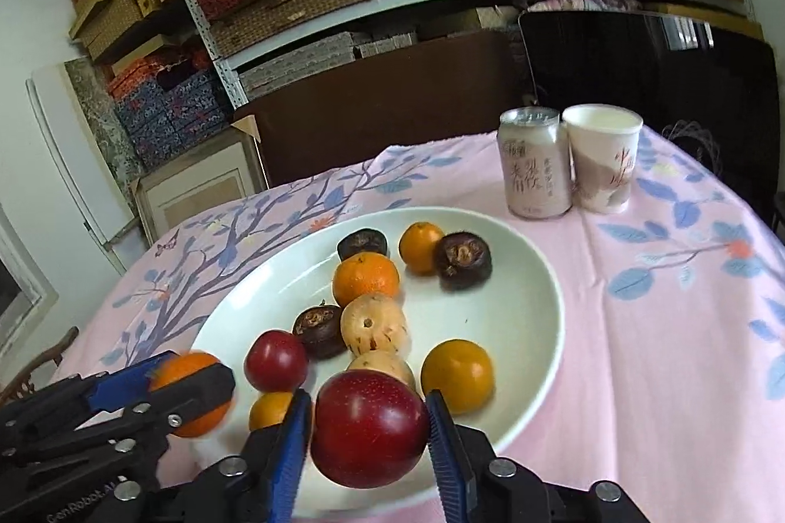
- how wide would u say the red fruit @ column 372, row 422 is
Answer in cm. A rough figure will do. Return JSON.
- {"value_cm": 3}
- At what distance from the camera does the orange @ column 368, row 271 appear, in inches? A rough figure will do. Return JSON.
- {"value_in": 9}
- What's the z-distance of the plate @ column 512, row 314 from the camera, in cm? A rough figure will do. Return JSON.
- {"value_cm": 21}
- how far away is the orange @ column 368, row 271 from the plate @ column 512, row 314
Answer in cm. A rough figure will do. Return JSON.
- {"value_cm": 10}
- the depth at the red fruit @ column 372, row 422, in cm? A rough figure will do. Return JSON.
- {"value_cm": 10}
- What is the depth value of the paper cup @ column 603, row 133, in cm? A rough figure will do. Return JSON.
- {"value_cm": 21}
